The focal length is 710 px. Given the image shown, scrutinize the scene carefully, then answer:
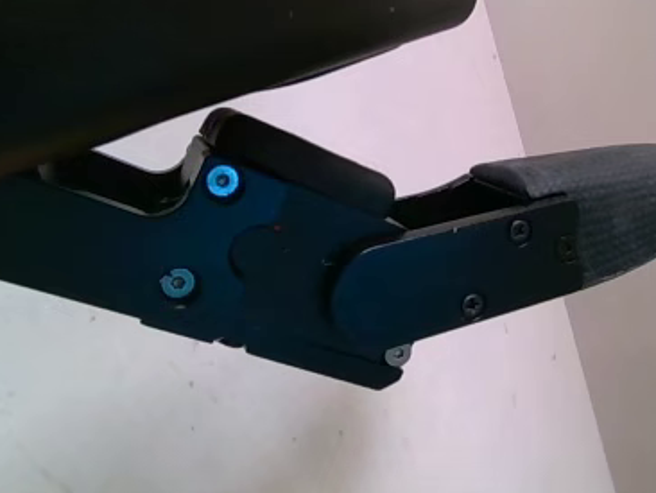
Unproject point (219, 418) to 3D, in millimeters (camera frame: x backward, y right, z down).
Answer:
(-227, -32, 52)

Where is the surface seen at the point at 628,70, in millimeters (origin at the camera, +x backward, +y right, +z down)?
(-474, 215, -125)

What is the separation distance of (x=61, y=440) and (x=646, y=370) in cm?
49.3

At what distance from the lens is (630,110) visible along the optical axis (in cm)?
48.4

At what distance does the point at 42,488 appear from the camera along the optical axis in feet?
0.578

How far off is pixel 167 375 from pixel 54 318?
0.039 meters

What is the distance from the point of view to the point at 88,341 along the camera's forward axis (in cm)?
19.5

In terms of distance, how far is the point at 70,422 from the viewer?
0.186 metres

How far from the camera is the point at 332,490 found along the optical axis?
0.265 m

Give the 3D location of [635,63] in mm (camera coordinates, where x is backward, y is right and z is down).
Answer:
(-470, 219, -130)

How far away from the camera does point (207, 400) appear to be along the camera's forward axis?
0.736 feet

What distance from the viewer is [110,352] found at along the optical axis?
7.87 inches

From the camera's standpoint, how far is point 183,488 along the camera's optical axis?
21.0 cm

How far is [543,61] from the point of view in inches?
19.70
